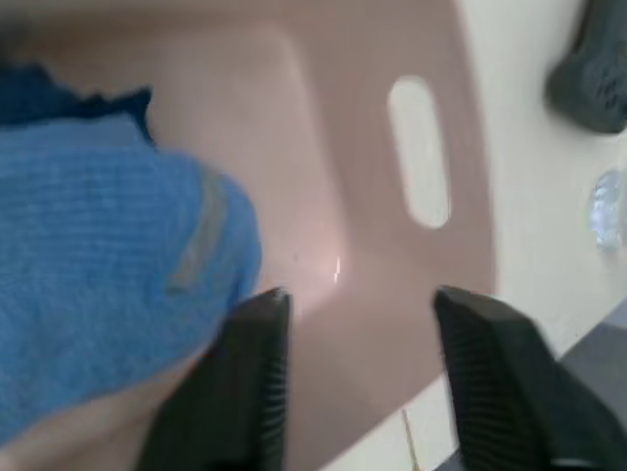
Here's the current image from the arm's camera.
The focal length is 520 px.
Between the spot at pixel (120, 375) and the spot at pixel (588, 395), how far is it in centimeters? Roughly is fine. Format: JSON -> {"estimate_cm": 13}
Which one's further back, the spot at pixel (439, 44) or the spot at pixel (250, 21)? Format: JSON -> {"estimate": "spot at pixel (250, 21)"}
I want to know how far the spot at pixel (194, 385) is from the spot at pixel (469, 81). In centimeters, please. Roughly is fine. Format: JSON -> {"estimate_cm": 17}
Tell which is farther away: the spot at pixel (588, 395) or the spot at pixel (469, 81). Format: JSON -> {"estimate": "spot at pixel (469, 81)"}
